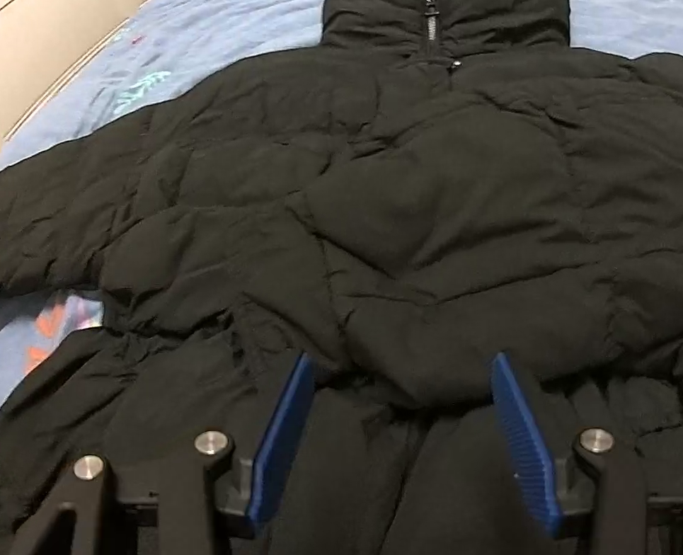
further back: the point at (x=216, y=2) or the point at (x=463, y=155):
the point at (x=216, y=2)
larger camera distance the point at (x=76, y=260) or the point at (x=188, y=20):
the point at (x=188, y=20)
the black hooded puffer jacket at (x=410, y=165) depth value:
218 mm
